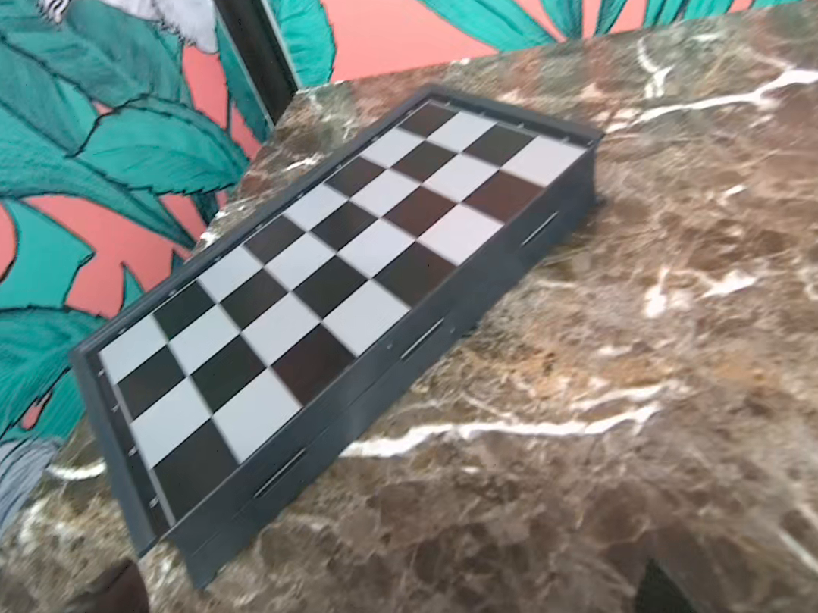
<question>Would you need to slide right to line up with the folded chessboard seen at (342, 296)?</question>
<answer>No.</answer>
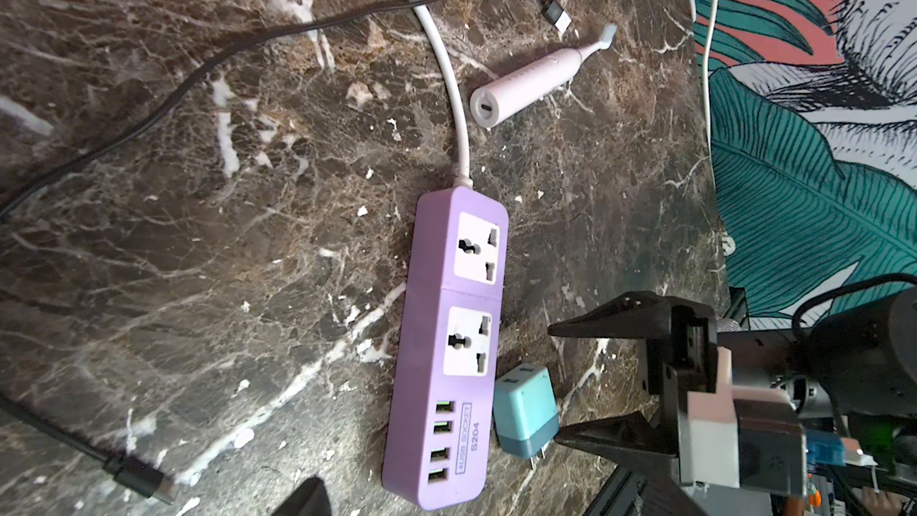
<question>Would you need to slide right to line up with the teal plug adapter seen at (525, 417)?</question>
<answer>Yes.</answer>
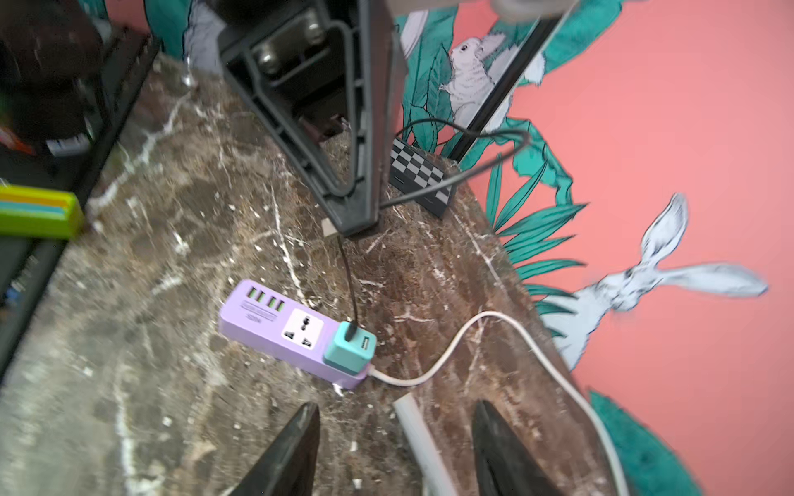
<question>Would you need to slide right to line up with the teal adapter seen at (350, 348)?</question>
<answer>No.</answer>
